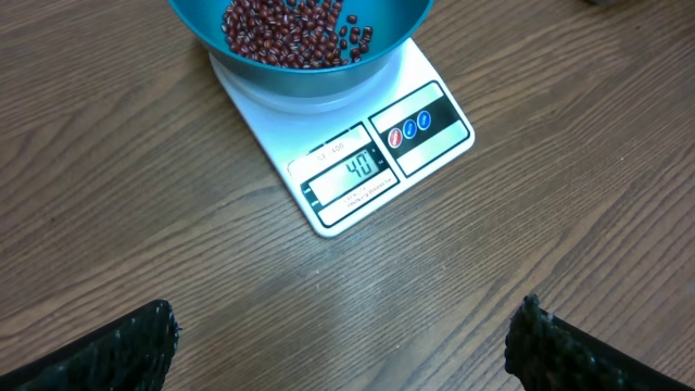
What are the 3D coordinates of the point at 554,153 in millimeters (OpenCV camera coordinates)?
(180, -38, 307)

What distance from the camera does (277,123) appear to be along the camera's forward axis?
0.863 ft

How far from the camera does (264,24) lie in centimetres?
25.2

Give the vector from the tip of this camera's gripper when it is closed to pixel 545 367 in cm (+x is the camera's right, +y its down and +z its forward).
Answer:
(4.7, 0.7, -1.3)

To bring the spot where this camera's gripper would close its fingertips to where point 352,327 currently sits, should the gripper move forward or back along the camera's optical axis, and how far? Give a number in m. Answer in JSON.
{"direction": "forward", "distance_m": 0.162}

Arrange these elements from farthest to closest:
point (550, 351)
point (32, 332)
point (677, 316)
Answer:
point (677, 316)
point (32, 332)
point (550, 351)

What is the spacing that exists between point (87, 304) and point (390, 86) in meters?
0.27

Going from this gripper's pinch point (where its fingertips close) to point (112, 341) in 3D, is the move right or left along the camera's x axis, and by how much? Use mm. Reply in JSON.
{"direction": "left", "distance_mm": 48}

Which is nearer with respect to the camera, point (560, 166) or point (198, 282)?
point (198, 282)

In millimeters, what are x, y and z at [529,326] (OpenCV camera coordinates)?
(46, 33, 90)

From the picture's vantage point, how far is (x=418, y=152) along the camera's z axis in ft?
0.91

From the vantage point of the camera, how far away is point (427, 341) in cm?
26.1

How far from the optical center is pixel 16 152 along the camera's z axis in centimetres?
26.1

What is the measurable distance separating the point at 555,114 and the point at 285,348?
0.30 meters

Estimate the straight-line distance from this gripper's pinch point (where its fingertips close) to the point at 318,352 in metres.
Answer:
0.17

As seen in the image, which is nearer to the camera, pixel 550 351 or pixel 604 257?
pixel 550 351

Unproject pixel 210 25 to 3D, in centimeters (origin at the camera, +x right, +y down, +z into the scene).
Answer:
(-9.6, -11.7, 24.0)

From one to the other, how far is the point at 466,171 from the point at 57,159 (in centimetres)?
32.0

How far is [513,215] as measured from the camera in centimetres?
29.0

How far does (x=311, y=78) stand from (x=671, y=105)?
13.96 inches

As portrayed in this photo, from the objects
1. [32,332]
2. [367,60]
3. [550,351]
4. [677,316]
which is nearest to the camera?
[550,351]

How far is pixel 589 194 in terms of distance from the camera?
302 mm

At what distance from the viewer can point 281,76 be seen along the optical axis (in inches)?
7.68

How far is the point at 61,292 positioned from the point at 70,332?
0.03 meters

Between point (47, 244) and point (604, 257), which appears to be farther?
point (604, 257)

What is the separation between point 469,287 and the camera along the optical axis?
27.3cm

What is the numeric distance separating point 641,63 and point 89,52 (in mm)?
500
